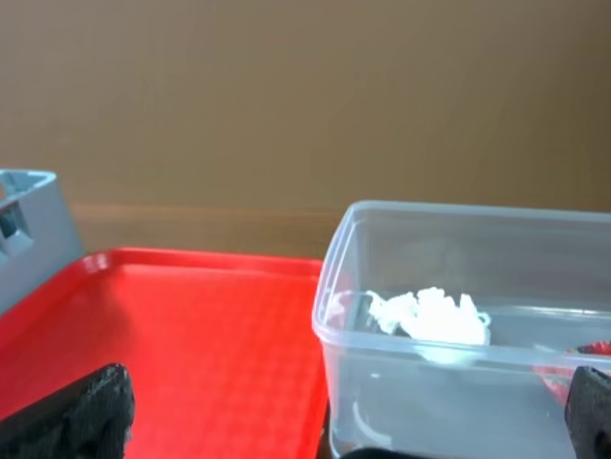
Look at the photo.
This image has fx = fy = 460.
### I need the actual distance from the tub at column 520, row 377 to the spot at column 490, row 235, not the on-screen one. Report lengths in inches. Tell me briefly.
About 6.9 in, straight-line.

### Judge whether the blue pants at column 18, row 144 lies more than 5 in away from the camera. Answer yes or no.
I'd need a view that shows the blue pants, and this one doesn't.

